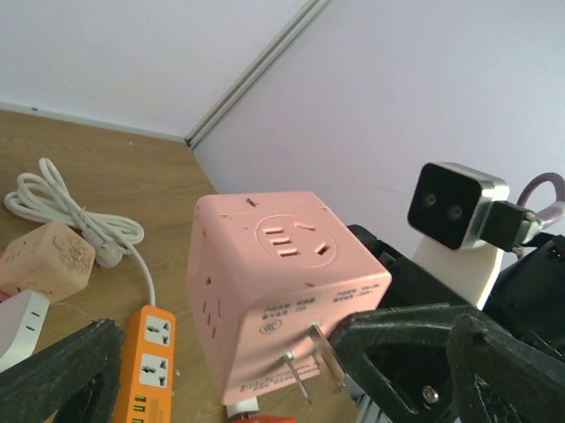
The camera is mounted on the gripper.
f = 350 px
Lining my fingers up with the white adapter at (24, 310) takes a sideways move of 19.8 cm left.
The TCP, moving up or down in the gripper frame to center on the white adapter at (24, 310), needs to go 10.8 cm down.
